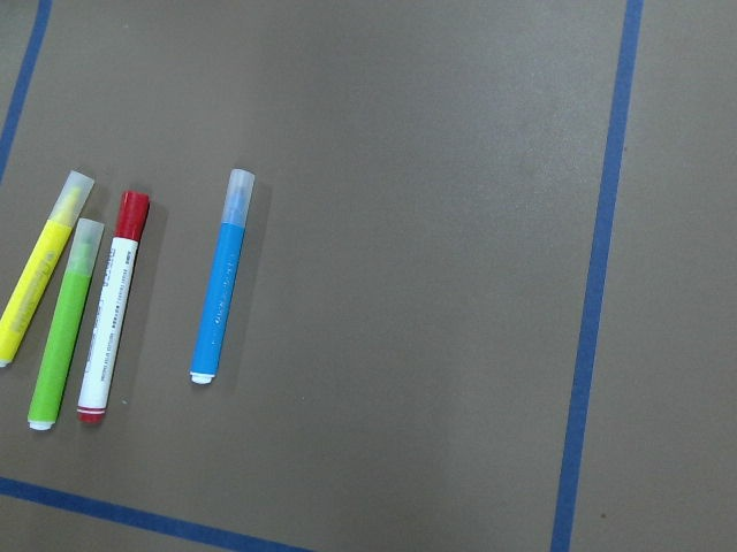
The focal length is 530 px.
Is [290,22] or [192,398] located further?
[290,22]

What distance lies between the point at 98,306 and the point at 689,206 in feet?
1.197

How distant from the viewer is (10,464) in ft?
1.082

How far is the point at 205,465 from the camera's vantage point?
0.318 m

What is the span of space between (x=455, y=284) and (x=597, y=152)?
0.393 ft

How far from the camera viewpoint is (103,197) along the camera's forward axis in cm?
35.3

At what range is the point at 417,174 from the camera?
1.099ft

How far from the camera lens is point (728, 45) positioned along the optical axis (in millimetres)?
329

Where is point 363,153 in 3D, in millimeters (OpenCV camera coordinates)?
(-3, -78, 341)

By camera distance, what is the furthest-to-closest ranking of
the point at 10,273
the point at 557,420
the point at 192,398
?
the point at 10,273 > the point at 192,398 > the point at 557,420

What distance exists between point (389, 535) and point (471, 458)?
64 mm

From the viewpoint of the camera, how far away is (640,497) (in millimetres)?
294

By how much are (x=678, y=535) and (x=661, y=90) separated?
261 millimetres

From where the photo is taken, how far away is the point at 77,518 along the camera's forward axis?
32.1 centimetres

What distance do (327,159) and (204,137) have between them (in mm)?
85

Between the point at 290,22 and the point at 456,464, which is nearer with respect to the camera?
the point at 456,464

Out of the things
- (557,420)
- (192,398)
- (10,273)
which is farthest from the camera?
(10,273)

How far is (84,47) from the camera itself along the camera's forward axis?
372 mm

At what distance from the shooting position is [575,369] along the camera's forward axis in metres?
0.308

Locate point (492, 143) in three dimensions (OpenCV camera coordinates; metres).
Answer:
(0.078, -0.082, 0.334)

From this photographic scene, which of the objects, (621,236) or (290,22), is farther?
(290,22)

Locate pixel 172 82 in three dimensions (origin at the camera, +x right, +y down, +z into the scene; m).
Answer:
(-0.134, -0.131, 0.361)

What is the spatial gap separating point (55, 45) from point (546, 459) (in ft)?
1.394
